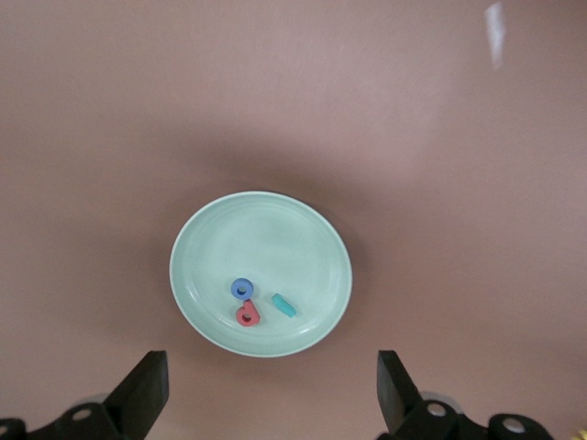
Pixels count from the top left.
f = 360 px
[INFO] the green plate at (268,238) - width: 197 millimetres
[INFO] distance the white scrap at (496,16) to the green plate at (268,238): 307 millimetres
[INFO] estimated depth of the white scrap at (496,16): 324 millimetres
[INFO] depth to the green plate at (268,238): 393 millimetres
